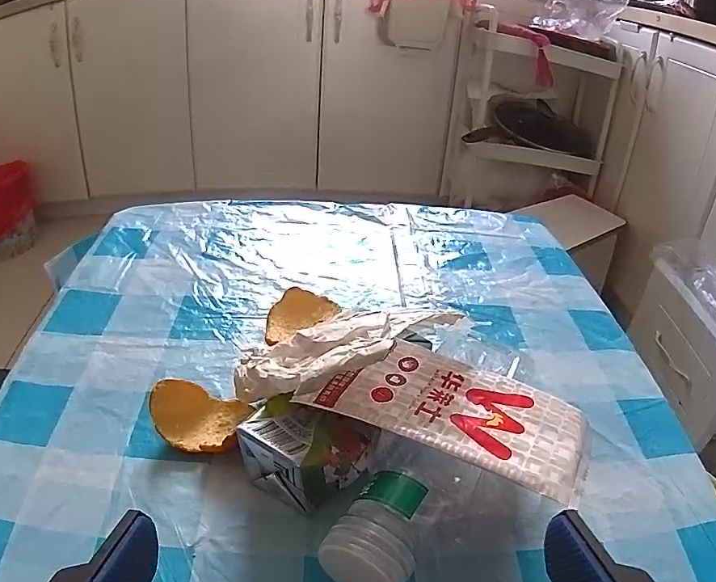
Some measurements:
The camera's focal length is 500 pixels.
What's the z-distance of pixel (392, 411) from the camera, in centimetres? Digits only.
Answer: 22.7
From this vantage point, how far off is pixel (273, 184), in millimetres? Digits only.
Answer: 1477
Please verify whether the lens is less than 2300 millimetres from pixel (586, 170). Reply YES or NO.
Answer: YES.
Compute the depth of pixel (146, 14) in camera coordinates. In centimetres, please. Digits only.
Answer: 114.5
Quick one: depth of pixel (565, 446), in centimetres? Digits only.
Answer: 21.3
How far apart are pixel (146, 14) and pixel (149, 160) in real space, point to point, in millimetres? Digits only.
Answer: 457
